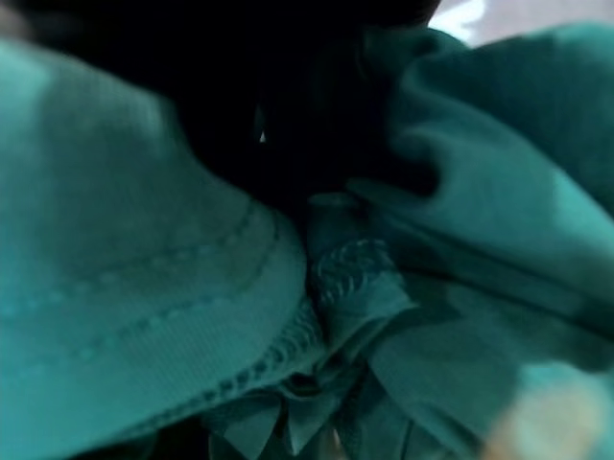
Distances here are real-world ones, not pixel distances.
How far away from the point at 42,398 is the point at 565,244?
114 mm

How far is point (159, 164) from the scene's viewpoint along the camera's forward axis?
0.200ft

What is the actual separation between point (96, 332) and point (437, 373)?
76 mm

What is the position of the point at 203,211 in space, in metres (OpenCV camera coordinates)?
(-0.020, -0.007, 0.068)

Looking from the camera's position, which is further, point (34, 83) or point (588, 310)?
point (588, 310)

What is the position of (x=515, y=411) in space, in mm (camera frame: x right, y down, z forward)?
(53, 39, 71)

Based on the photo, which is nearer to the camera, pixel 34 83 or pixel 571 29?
pixel 34 83

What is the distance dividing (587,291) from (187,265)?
0.093 meters

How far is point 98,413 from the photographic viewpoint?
61 millimetres

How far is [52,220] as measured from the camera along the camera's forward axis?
53 mm

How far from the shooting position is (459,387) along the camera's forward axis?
0.243 ft

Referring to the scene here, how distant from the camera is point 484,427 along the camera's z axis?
0.238 ft

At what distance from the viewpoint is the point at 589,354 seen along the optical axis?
0.230 ft

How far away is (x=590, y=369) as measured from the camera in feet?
0.225

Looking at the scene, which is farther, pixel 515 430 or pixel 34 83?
pixel 515 430

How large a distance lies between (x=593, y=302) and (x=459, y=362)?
1.34 inches

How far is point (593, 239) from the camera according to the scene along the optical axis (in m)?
0.068

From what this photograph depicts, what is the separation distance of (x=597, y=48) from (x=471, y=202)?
4.5 centimetres

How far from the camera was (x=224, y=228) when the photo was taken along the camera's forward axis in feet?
0.229

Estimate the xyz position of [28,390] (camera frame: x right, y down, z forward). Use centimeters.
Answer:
(-4.8, 2.7, 5.5)
